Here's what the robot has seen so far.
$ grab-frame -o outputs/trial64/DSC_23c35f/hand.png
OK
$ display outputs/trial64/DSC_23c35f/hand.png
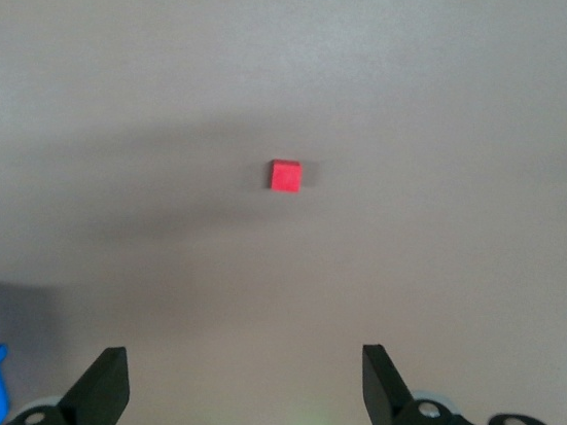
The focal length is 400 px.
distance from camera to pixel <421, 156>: 54.9 centimeters
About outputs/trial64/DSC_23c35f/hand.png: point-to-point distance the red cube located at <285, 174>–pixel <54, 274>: 37.4 centimeters
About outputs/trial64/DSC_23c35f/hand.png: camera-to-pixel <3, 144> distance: 51.4 centimeters
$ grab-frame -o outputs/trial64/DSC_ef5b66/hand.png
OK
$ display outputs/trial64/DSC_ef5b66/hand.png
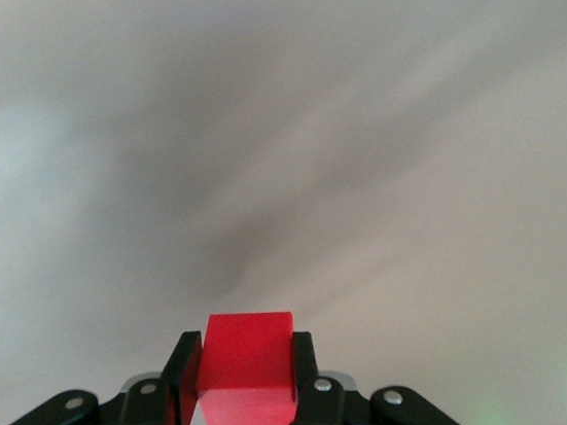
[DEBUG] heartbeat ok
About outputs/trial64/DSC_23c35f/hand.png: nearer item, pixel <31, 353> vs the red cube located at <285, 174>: the red cube located at <285, 174>
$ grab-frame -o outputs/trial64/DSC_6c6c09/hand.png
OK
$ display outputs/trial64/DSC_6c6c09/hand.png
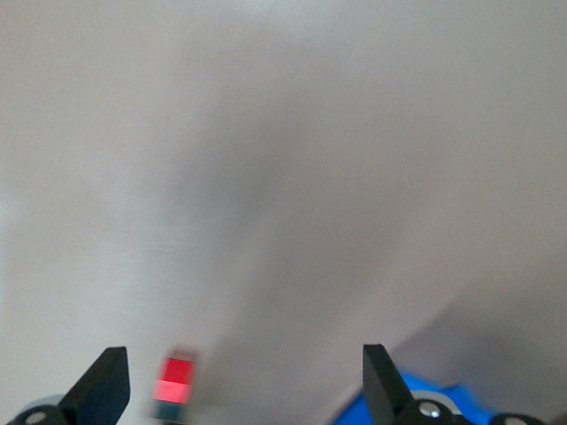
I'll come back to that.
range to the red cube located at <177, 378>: 49.2 centimeters
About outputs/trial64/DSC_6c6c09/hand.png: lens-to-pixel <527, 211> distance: 43.0 centimeters
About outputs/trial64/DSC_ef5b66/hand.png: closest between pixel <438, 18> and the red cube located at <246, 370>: the red cube located at <246, 370>
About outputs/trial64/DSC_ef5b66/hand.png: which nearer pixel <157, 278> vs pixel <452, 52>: pixel <452, 52>
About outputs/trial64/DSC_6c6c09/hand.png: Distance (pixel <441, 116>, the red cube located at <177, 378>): 42.5 centimeters
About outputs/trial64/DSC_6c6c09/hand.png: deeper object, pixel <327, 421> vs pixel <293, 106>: pixel <327, 421>
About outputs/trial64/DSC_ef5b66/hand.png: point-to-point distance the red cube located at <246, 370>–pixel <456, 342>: 26.4 centimeters
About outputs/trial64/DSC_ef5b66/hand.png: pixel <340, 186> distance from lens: 24.5 centimeters
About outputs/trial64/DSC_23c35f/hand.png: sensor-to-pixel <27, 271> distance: 57.2 centimeters
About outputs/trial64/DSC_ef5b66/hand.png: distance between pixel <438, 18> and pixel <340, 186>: 10.3 centimeters
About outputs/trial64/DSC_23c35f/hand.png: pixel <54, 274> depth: 57.6 centimeters
